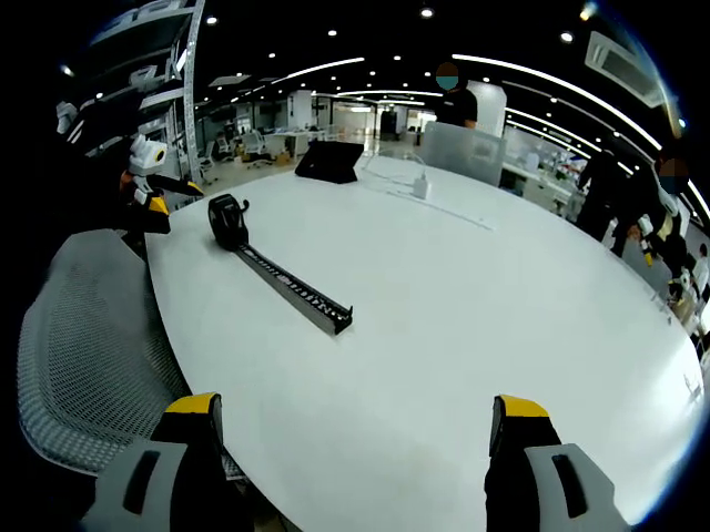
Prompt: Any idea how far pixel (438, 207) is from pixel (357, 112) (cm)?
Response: 553.6 centimetres

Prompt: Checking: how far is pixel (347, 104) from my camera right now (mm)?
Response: 4553 millimetres

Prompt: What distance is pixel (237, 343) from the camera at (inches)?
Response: 8.3 inches

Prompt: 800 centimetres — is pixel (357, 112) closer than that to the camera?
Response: Yes

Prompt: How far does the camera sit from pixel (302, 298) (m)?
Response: 0.249 metres

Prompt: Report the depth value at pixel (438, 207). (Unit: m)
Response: 0.499 metres

